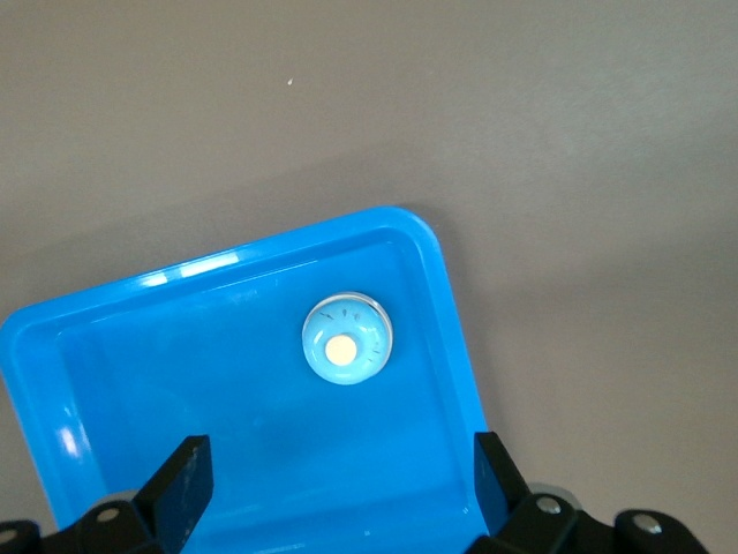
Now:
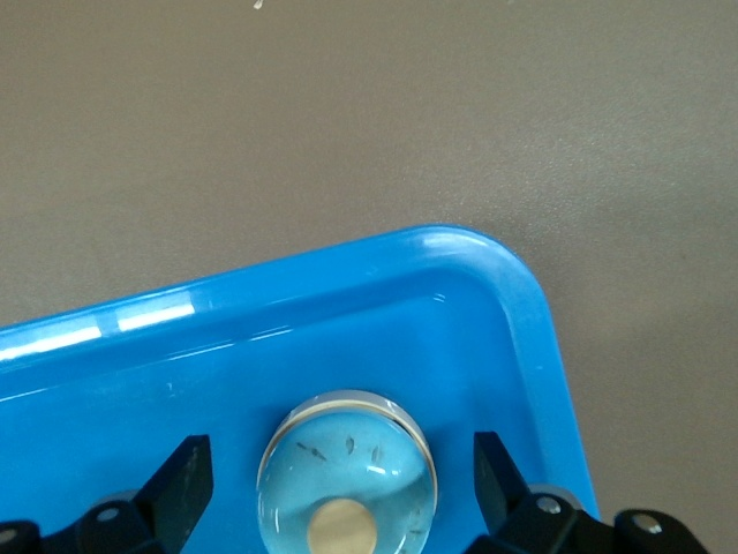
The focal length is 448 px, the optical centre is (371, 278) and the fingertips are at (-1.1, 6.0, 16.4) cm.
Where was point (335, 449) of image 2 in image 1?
[337, 314]
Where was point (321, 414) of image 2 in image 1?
[331, 301]
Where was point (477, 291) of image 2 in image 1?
[407, 241]
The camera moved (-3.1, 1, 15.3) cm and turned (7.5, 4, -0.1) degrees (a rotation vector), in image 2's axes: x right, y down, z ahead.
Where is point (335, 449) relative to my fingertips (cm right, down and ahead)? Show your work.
Same point in image 1: (337, 314)
Lens distortion: small
With the camera's turn undone = (337, 314) rotated by (-7.5, -4, 0.1) degrees = (304, 374)
Shift in y = 374 − 449 = -75 px
Pixels from centre = 374 − 278 = 96 px
Depth = (focal length × move down − pixels from centre × move ahead) ÷ shift = (448 × 1 − 96 × 15.3) ÷ (-75) = (448 − 1468.8) ÷ (-75) = -1020.8 ÷ (-75) = 13.6 cm
Right of the camera = (x − centre x) × depth ÷ focal length = (335 − 371) × 13.6 ÷ 448 = -1.1 cm
Down from the camera = (y − centre y) × depth ÷ focal length = (449 − 278) × 13.6 ÷ 448 = 5.2 cm
From the fingertips = (right, down, depth) − fingertips = (-1.1, 5.2, 13.6) − (-1.1, 6.0, 16.4) = (0.0, -0.8, -2.8) cm
Between the fingers? maybe
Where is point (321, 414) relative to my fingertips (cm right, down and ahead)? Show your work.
Same point in image 1: (331, 301)
Lens distortion: small
With the camera's turn undone = (331, 301) rotated by (-7.5, -4, 0.1) degrees = (298, 361)
Shift in y = 361 − 414 = -53 px
Pixels from centre = 361 − 278 = 83 px
Depth = (focal length × move down − pixels from centre × move ahead) ÷ shift = (448 × 1 − 83 × 15.3) ÷ (-53) = (448 − 1269.9) ÷ (-53) = -821.9 ÷ (-53) = 15.5 cm
Right of the camera = (x − centre x) × depth ÷ focal length = (321 − 371) × 15.5 ÷ 448 = -1.7 cm
Down from the camera = (y − centre y) × depth ÷ focal length = (414 − 278) × 15.5 ÷ 448 = 4.7 cm
From the fingertips = (right, down, depth) − fingertips = (-1.7, 4.7, 15.5) − (-1.1, 6.0, 16.4) = (-0.6, -1.3, -0.9) cm
Between the fingers? maybe
